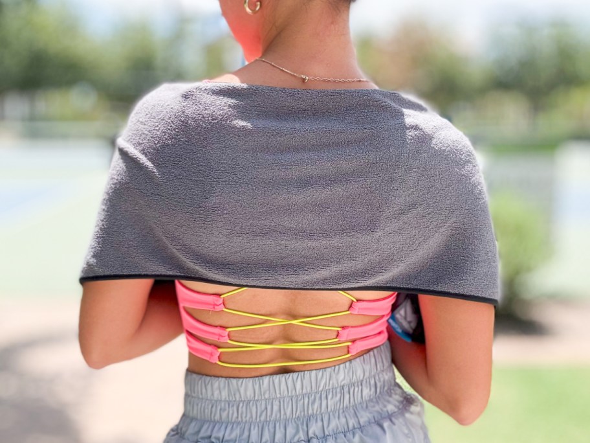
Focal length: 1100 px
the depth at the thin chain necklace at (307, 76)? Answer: I'd say 50.4 in.
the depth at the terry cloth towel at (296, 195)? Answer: I'd say 48.1 in.
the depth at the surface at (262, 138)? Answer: I'd say 47.9 in.
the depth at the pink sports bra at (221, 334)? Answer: I'd say 52.6 in.
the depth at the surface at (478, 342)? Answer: I'd say 51.8 in.
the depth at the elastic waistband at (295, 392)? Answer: I'd say 52.6 in.
